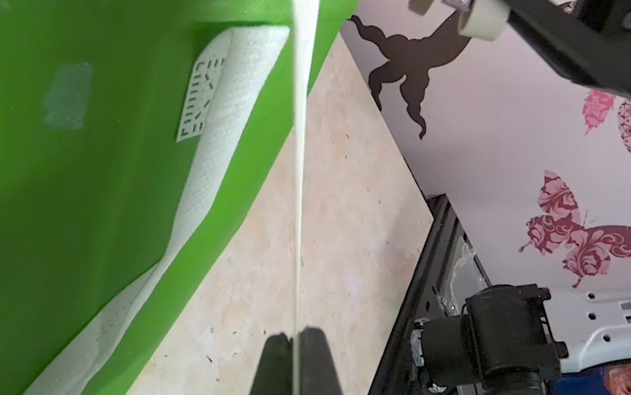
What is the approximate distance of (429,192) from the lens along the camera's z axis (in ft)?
2.770

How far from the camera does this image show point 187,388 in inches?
12.61

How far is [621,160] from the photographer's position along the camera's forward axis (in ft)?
2.282

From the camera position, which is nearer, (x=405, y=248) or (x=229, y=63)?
(x=229, y=63)

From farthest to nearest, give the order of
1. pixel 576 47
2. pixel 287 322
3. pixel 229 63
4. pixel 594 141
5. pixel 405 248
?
pixel 594 141
pixel 405 248
pixel 287 322
pixel 576 47
pixel 229 63

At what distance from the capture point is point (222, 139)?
138mm

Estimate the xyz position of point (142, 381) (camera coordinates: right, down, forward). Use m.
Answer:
(-0.106, 0.101, 0.294)

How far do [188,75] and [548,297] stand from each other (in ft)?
1.526

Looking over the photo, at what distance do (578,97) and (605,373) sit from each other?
0.417m

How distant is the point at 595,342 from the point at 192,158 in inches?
17.68

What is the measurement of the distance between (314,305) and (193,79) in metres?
0.363

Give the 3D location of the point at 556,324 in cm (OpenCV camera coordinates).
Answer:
(22.3, 10.4, 46.9)

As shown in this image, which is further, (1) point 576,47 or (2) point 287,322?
(2) point 287,322

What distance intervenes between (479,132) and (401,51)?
0.180 meters

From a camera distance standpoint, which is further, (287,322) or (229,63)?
(287,322)

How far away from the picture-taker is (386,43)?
767 millimetres

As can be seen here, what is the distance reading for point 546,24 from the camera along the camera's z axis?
0.182m

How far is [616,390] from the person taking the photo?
78.9 cm

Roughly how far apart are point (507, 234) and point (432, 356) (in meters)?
0.359

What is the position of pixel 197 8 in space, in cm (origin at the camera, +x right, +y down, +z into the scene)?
(-2.7, -4.1, 9.8)

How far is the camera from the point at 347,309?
0.497m

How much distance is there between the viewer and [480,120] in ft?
2.482

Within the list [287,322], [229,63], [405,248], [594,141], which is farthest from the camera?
[594,141]
